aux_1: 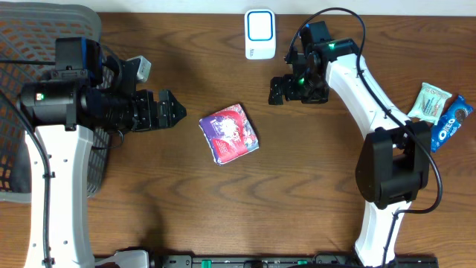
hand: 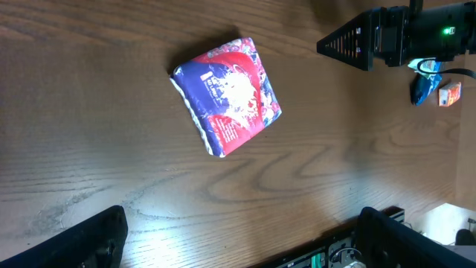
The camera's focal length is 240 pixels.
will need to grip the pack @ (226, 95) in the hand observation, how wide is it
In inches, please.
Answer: 4.8 in
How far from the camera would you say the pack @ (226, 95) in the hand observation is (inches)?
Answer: 12.8 in
